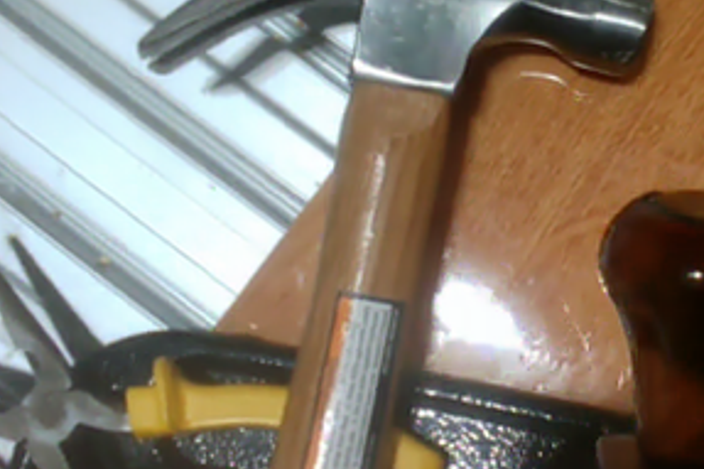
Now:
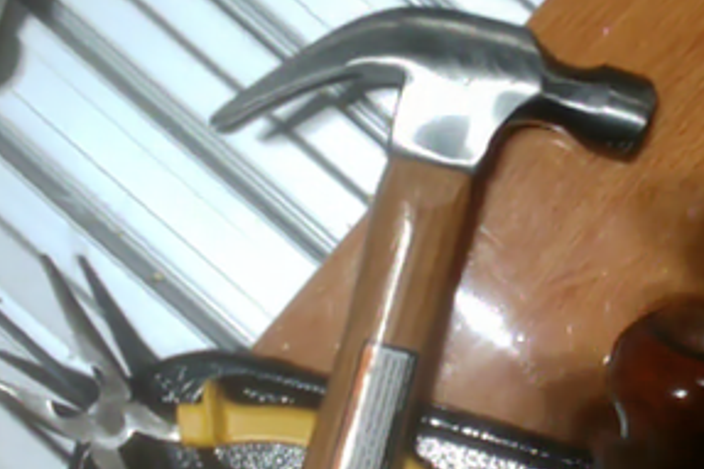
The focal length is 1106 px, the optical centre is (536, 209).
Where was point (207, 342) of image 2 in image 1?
[161, 326]
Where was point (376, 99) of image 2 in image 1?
[336, 38]
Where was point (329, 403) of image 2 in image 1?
[302, 372]
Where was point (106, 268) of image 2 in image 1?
[43, 251]
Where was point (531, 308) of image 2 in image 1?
[531, 263]
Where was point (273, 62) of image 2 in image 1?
hidden
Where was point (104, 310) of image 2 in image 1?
[41, 296]
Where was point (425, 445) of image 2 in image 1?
[420, 419]
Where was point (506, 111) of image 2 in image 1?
[484, 24]
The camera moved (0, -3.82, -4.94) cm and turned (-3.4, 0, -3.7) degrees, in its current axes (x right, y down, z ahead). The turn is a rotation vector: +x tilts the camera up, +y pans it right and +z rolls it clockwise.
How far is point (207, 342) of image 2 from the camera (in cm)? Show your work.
In image 1: (161, 326)
Lens distortion: small
Corrected for the turn = (161, 326) rotated by (3.4, 0, 3.7) degrees = (158, 236)
Disparity in y = 236 − 342 = -106 px
Pixels from centre = 236 − 209 = 27 px
Depth = (focal length × move down − pixels from centre × move ahead) ÷ disparity = (1106 × (-3.82) − 27 × (-4.94)) ÷ (-106) = (-4224.92 − (-133.38)) ÷ (-106) = -4091.54 ÷ (-106) = 38.6 cm
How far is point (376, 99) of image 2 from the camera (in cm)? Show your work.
In image 1: (336, 38)
Lens distortion: small
Corrected for the turn = (336, 38) rotated by (3.4, 0, 3.7) degrees = (347, -43)
Disparity in y = -43 − 99 = -142 px
Pixels from centre = -43 − 209 = -252 px
Depth = (focal length × move down − pixels from centre × move ahead) ÷ disparity = (1106 × (-3.82) − (-252) × (-4.94)) ÷ (-142) = (-4224.92 − 1244.88) ÷ (-142) = -5469.8 ÷ (-142) = 38.5 cm
